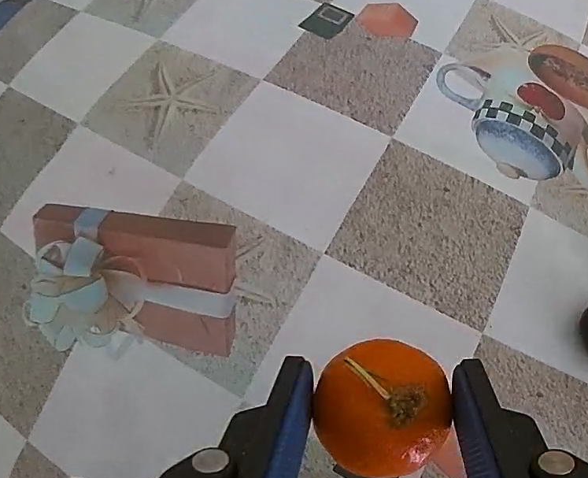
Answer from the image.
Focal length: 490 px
How far is the orange tangerine at (x=382, y=407) from where the picture was taken?
Options: 1.7 cm | 5.7 cm | 10.3 cm | 3.1 cm
Answer: 10.3 cm
depth of point (x=421, y=428)
Options: 10.2 cm | 7.1 cm | 5.0 cm | 14.6 cm
Answer: 10.2 cm
What distance separates point (x=118, y=276) from the camera?
Options: 32.9 cm | 18.2 cm | 5.6 cm | 10.1 cm
Answer: 18.2 cm
